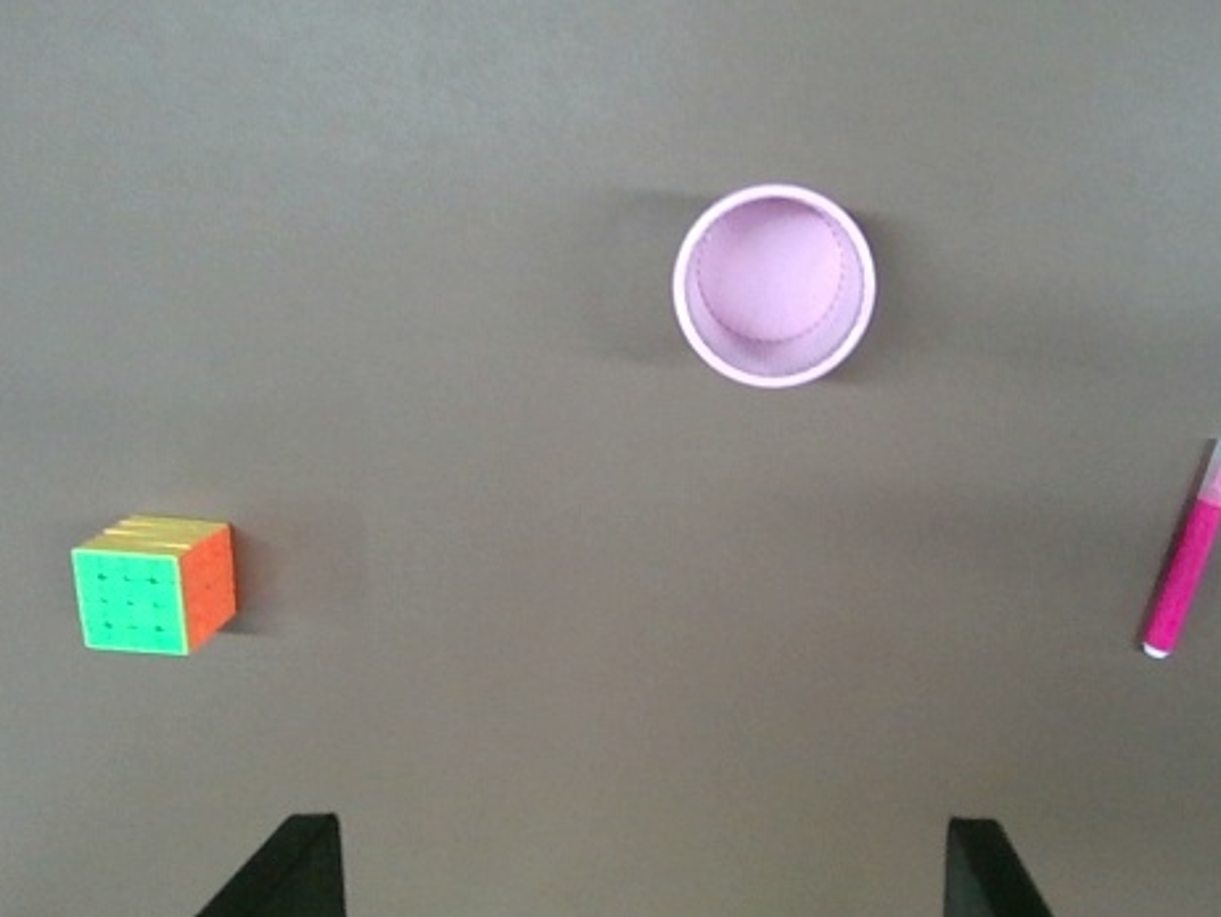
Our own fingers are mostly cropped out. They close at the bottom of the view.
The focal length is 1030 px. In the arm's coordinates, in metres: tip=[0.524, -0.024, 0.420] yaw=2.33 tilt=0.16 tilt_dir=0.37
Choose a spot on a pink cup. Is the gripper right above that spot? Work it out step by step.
Pink cup: pixel (773, 286)
Spot straight below the gripper: (734, 428)
Error right in the picture ≈ 0.022 m
Error up in the picture ≈ 0.078 m
Picture right, in the arm's axes = (cos(yaw), sin(yaw)) = (cos(2.33), sin(2.33)) = (-0.688, 0.725)
Picture up, in the arm's axes = (-sin(yaw), cos(yaw)) = (-0.725, -0.688)
Move = error right × picture right + error up × picture up = 0.022 × (-0.688, 0.725) + 0.078 × (-0.725, -0.688) = (-0.072, -0.038) m
New position = tip + move = (0.524, -0.024) + (-0.072, -0.038) = (0.452, -0.062) m
Distance to move = √((-0.072)² + (-0.038)²) = 0.081 m
Lined up (within 0.02 m)? 0.081 ≥ 0.02, so no
